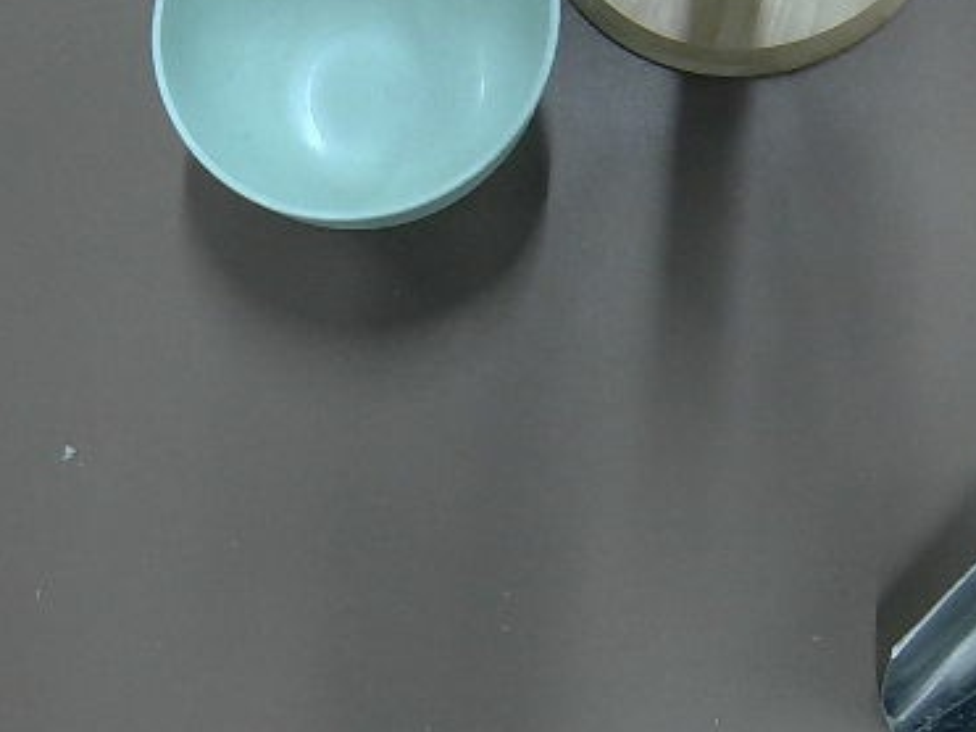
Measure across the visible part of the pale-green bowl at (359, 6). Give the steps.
Actual size: about 13.2 cm
Edges: (153, 40), (556, 40)
Apparent size = 556 - 153 = 403 px
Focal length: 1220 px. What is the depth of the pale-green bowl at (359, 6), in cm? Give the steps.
Depth = focal length * actual size / apparent size = 1220 * 13.2 / 403 = 40.0 cm
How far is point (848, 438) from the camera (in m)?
0.41
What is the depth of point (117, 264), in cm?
45.4
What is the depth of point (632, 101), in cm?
43.6
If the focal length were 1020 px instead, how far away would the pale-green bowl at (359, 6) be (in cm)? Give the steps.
Depth = focal length * actual size / apparent size = 1020 * 13.2 / 403 = 33.4 cm
